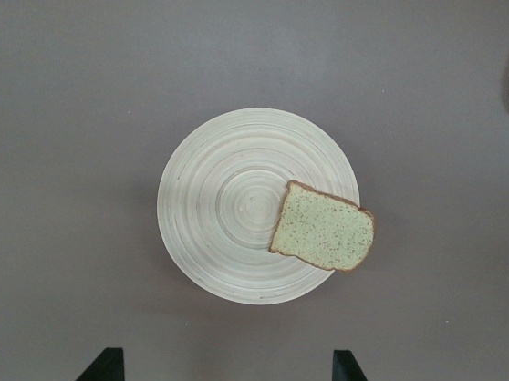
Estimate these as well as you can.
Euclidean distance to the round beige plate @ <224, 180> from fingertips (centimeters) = 39.8
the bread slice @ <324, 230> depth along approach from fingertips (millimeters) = 363
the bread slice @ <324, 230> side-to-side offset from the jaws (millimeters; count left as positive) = -115
